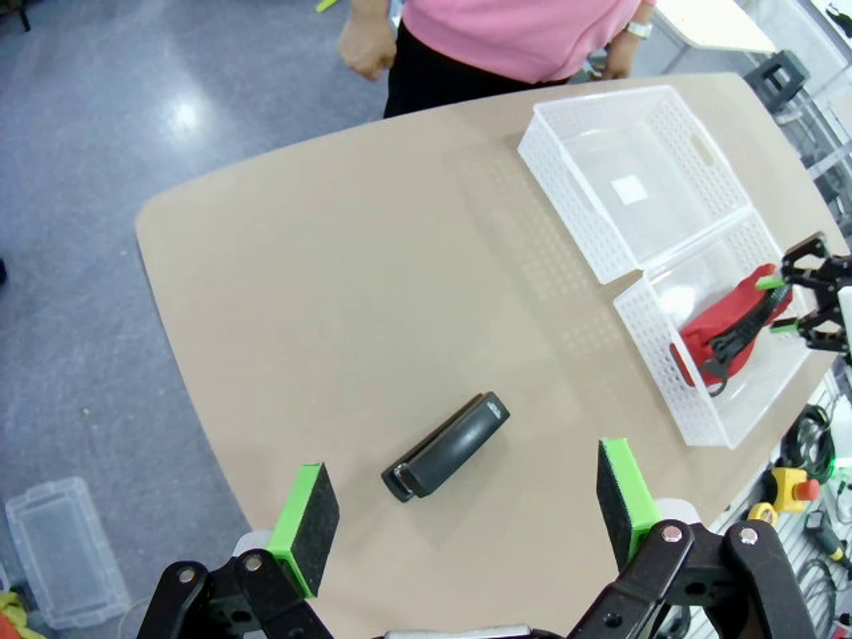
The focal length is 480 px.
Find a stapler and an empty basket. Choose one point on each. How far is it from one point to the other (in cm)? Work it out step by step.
Stapler: pixel (446, 446), depth ≈ 37.8 cm
Empty basket: pixel (626, 173), depth ≈ 59.5 cm
Difference across the image ≈ 39.6 cm
Depth difference = 59.5 − 37.8 = 21.7 cm
Total distance = √(difference across the image² + depth difference²) = √(39.6² + 21.7²) = 45.2 cm
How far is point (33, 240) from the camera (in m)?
1.177
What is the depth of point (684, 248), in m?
0.486
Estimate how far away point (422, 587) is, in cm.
38.2
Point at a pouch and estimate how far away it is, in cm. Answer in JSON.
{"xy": [724, 334], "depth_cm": 45.0}
